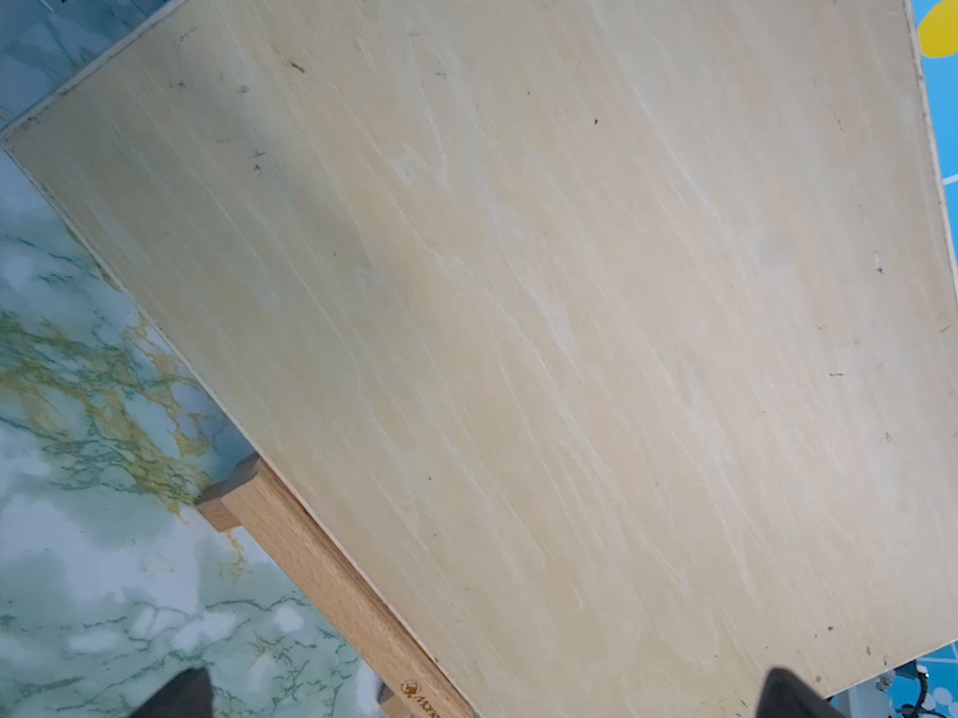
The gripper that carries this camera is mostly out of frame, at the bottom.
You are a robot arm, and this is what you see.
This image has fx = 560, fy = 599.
Up or down relative to the camera picture to get the arm pointing at the board near (512, 302)?
Up
For alignment with the board near (512, 302), is a rightward move of the end effector required?
Yes
how much do we shift the wrist sideways to center the fingers on the ledge near (338, 597)
Left 6.7 centimetres
After a 30 centimetres push forward along its pointing axis, is the end effector still shy of the board near (512, 302)?
No
